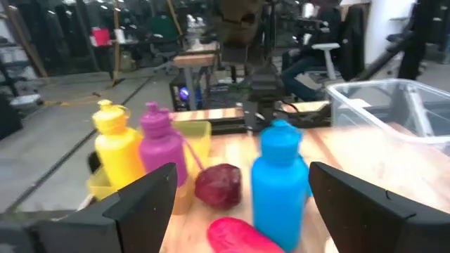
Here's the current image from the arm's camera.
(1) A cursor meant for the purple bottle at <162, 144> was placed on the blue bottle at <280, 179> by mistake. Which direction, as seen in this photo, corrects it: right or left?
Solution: Left
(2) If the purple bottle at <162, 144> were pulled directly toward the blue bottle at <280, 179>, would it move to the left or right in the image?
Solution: Right
